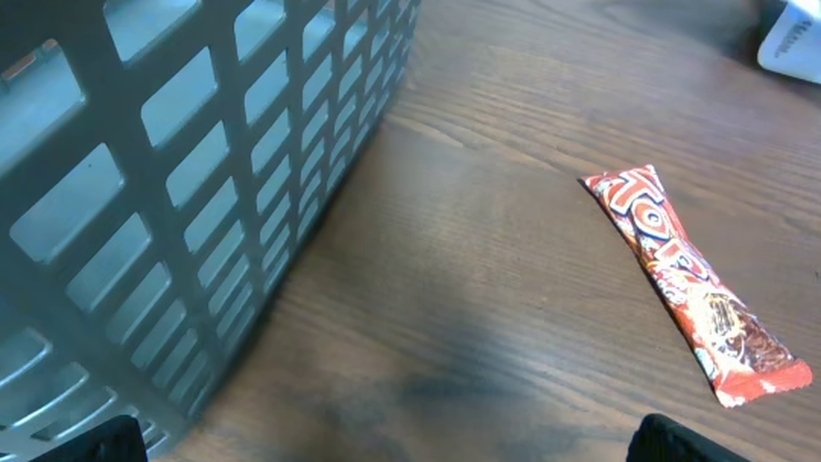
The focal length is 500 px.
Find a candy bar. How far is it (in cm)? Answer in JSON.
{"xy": [692, 286], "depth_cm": 29.8}
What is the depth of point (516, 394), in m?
0.275
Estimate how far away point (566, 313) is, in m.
0.304
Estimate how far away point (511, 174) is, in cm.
36.4
